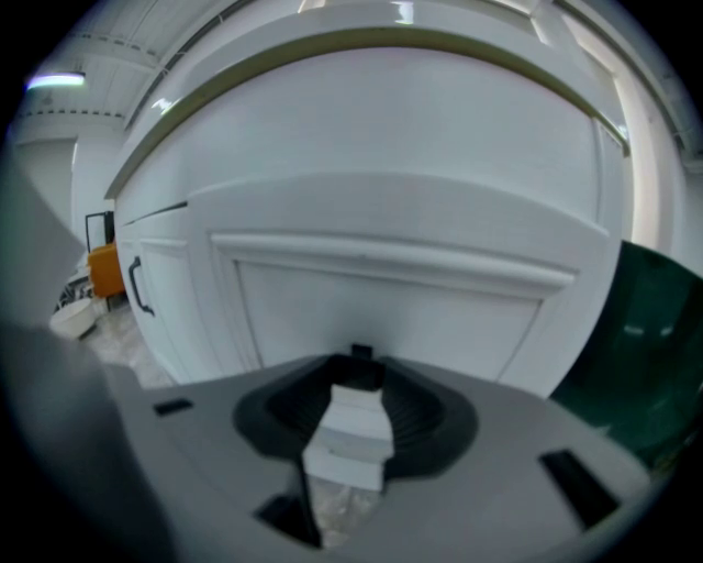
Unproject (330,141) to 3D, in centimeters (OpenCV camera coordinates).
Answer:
(-1.4, -8.2, 8.2)

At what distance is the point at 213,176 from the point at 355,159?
0.397ft

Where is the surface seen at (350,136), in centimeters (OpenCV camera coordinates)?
(-0.2, -8.2, 8.0)

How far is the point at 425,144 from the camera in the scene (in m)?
0.07

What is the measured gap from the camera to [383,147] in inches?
3.12

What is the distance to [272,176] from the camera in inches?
3.70

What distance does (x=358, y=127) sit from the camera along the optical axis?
0.252 feet

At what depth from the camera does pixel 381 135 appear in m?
0.08

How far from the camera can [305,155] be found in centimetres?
8.8

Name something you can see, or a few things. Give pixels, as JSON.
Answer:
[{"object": "drawer", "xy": [383, 308]}]

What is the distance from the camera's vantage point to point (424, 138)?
0.243 feet

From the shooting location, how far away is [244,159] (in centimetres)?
9.4
